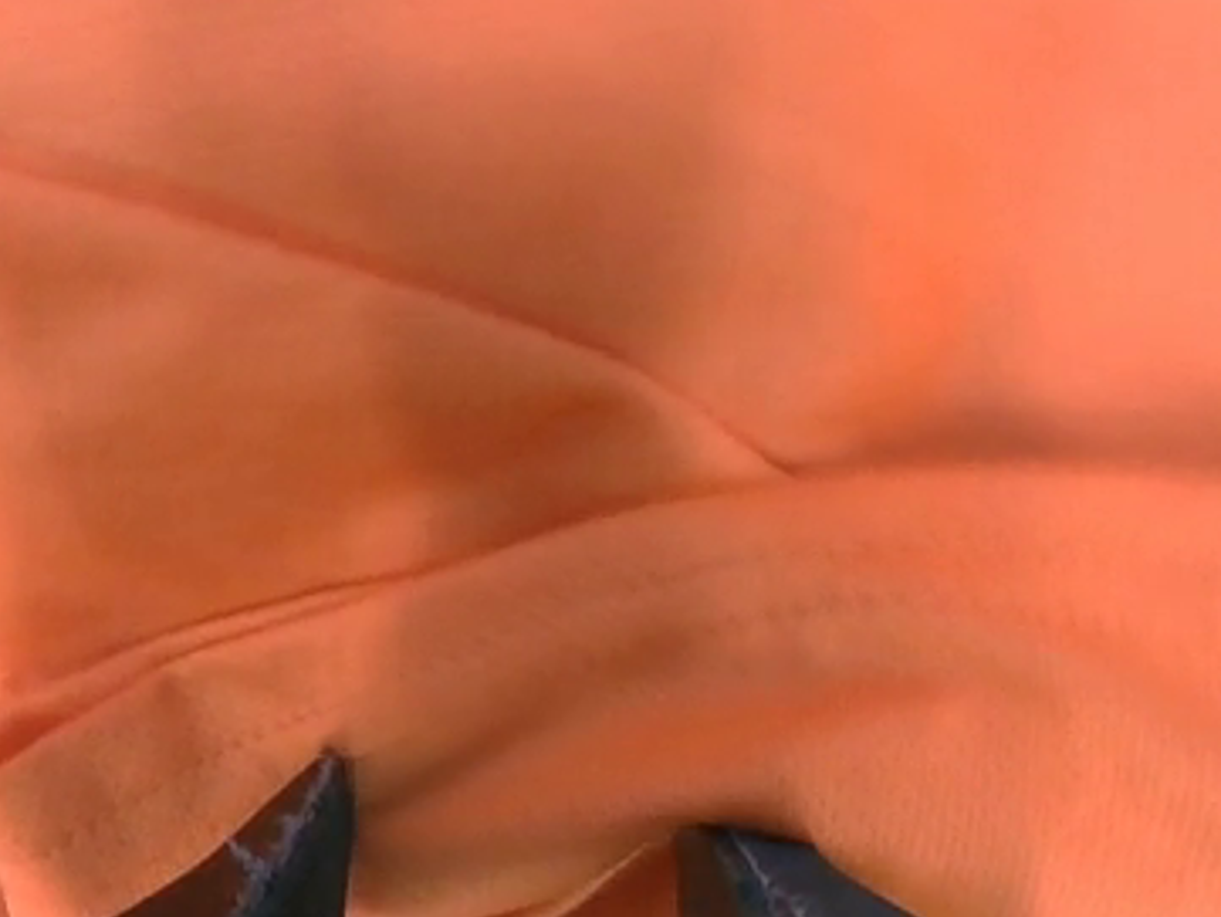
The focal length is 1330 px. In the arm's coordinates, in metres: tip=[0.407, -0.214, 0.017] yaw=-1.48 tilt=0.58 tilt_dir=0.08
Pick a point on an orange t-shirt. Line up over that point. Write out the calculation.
Orange t-shirt: pixel (904, 340)
Where the gripper would land: (521, 795)
Offset right in the image ≈ 0.040 m
Offset up in the image ≈ 0.051 m
Image right, in the arm's axes = (cos(yaw), sin(yaw)) = (cos(-1.48), sin(-1.48)) = (0.091, -0.996)
Image up, in the arm's axes = (-sin(yaw), cos(yaw)) = (0.996, 0.091)
Move = offset right × image right + offset up × image up = 0.040 × (0.091, -0.996) + 0.051 × (0.996, 0.091) = (0.054, -0.035) m
Target = tip + move = (0.407, -0.214) + (0.054, -0.035) = (0.461, -0.249) m
Length of the move = √(0.054² + (-0.035)²) = 0.064 m
Lined up before the move (within 0.02 m)? 0.064 ≥ 0.02, so no
